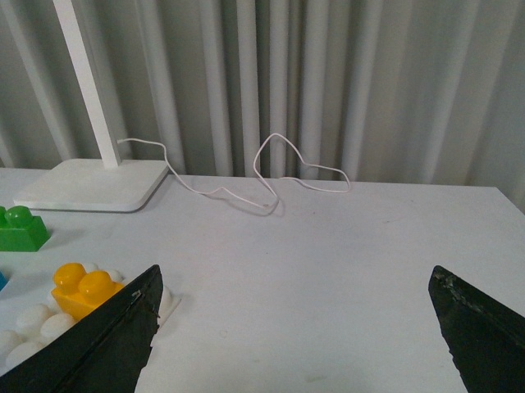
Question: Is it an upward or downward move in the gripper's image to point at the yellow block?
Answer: It has to go down to point at the yellow block.

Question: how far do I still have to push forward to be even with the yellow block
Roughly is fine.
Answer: Roughly 12 centimetres ahead of the tips.

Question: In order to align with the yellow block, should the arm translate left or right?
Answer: Left.

